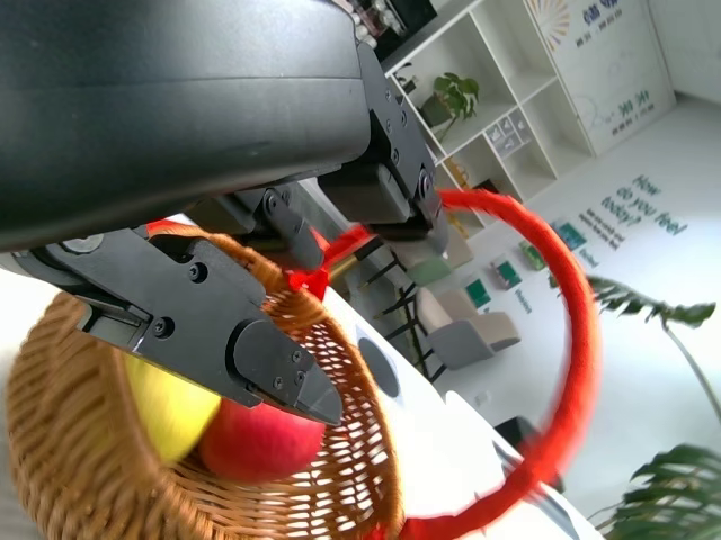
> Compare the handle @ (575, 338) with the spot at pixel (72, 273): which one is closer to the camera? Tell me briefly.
The spot at pixel (72, 273) is in front.
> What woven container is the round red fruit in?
Basket
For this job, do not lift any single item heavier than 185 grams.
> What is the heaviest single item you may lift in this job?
185 grams
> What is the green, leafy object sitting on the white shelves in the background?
It is a potted plant.
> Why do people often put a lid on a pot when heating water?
A lid keeps the heat in so the water boils faster.
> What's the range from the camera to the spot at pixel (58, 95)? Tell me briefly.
Roughly 4.8 centimetres from the viewpoint.
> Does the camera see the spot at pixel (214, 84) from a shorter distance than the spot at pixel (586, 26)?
Yep
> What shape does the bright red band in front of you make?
It makes a curved arch.
